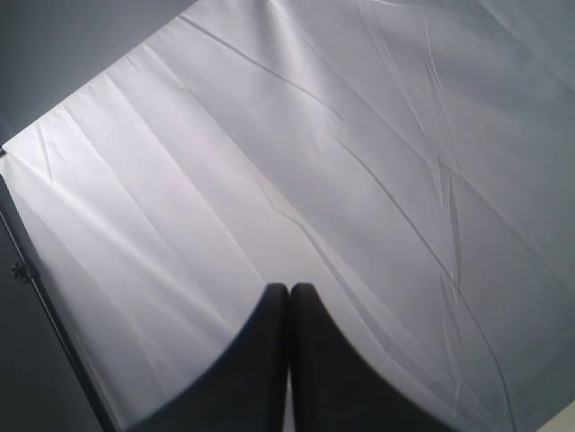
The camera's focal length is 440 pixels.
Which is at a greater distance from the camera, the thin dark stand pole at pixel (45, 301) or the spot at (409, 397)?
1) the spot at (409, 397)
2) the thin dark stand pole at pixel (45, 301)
2
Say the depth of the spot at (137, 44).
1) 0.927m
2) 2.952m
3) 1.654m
1
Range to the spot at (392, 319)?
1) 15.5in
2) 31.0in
2
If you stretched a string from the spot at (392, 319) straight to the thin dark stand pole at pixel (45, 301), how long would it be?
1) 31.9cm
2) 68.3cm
2
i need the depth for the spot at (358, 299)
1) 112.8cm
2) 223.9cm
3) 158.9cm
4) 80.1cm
4
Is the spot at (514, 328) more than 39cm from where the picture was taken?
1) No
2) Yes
2
